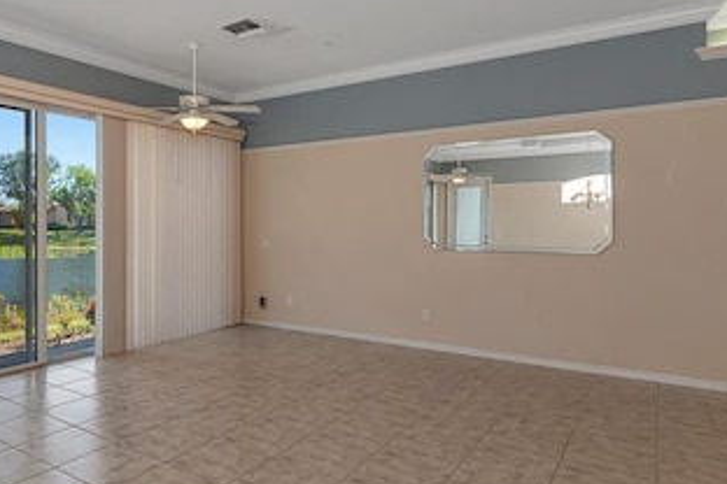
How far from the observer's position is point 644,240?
541 cm

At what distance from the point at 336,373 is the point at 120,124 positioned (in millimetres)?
3269

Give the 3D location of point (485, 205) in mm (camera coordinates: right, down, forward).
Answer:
(1086, -359, 5972)

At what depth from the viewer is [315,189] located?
6651mm

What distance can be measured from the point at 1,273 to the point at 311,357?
3083 millimetres

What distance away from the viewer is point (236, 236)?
275 inches

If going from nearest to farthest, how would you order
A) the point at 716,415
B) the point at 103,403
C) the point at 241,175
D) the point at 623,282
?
the point at 103,403 → the point at 716,415 → the point at 623,282 → the point at 241,175

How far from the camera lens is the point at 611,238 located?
18.0 feet

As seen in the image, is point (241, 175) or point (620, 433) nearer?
point (620, 433)

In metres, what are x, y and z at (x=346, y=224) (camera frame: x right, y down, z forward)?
(-0.30, -0.20, 6.50)

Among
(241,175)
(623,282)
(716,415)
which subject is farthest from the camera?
(241,175)

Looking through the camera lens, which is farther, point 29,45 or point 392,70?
point 392,70

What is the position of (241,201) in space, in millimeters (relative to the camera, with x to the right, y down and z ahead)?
(-1695, -545, 7054)

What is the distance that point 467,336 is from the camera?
5998mm

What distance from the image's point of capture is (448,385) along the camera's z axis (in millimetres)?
4873

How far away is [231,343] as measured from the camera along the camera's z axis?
594 cm

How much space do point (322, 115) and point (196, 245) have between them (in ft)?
7.13

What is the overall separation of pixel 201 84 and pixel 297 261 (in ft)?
8.14

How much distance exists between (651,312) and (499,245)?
130cm

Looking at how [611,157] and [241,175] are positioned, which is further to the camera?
[241,175]

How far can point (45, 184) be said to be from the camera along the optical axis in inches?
171

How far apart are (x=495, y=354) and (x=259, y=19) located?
3.90 meters

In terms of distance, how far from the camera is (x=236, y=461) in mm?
2989
